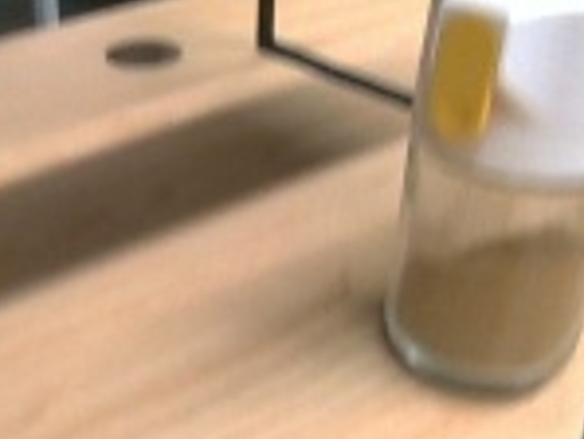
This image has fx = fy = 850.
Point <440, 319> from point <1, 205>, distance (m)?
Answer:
I get 0.165 metres.
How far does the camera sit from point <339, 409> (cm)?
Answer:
The camera is 22.3 centimetres from point <339, 409>.
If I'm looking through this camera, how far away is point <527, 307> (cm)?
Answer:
It's 21.8 centimetres away.
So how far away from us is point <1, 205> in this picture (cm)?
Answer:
30.3 centimetres from the camera.
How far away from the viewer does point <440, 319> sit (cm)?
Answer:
Roughly 22.5 centimetres.
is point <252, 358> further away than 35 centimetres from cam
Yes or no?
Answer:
No
